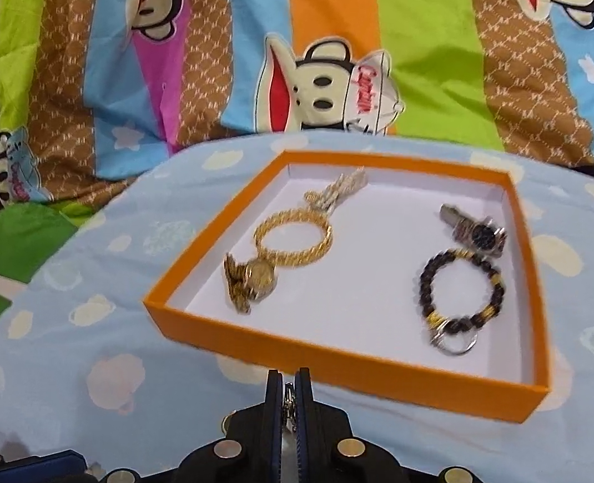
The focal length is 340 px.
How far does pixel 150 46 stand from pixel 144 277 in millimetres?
540

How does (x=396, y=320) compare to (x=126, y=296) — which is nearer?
(x=396, y=320)

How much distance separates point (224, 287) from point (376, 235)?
0.11m

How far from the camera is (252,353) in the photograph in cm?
16.3

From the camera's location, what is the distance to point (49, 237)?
0.45 meters

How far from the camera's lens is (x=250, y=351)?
162mm

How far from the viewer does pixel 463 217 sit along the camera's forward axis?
23.3 cm

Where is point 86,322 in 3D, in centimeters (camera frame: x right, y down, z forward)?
(-15.9, 5.5, 21.9)

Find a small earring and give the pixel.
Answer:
(288, 399)

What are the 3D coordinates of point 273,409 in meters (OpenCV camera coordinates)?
(-0.007, 0.049, 0.093)

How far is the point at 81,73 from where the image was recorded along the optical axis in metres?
0.45

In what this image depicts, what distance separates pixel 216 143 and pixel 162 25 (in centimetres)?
34.5

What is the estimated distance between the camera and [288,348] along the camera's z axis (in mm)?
147

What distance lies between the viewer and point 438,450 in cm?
11.9

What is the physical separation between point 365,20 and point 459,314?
1.491 feet

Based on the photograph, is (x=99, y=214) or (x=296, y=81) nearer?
(x=99, y=214)

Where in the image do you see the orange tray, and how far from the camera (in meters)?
(343, 361), 0.137 meters

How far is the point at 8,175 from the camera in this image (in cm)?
43.6

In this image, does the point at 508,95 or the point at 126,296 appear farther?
the point at 508,95
